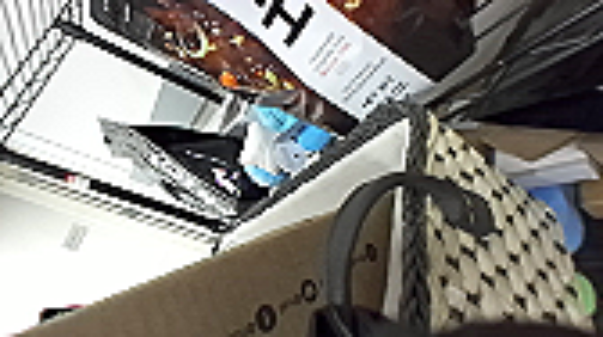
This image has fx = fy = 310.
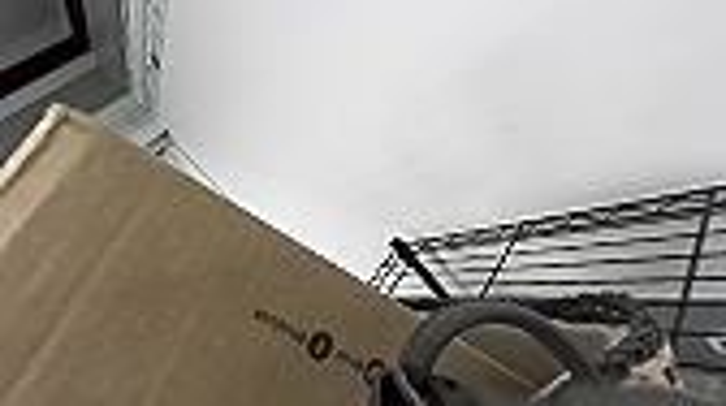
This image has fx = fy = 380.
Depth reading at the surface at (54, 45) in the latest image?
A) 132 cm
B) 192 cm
A
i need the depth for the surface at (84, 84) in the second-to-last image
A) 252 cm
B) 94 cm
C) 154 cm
B
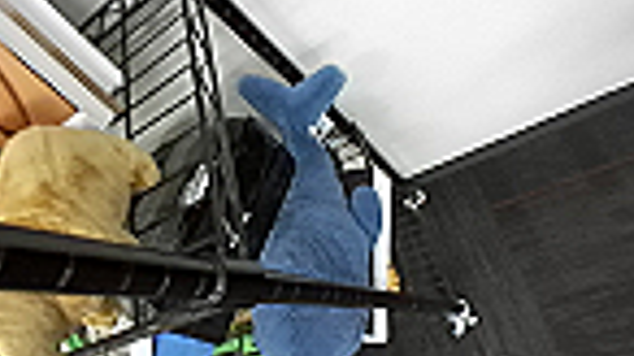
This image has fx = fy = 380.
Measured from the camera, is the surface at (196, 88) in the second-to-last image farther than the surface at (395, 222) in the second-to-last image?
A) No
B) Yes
B
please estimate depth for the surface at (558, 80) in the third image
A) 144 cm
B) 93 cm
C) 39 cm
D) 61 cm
B
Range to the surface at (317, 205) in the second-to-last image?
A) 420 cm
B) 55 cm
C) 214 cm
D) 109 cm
D
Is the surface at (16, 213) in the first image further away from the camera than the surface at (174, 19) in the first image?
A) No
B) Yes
B
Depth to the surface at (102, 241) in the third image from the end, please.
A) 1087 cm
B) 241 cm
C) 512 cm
B
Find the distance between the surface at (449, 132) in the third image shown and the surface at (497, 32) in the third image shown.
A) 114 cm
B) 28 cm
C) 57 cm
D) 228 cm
B
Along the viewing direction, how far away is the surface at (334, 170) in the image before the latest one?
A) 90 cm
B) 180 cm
A
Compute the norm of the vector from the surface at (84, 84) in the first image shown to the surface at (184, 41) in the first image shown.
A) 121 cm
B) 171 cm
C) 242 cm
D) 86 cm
D
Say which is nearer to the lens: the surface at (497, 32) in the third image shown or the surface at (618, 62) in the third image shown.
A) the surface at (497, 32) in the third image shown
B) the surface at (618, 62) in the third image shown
A
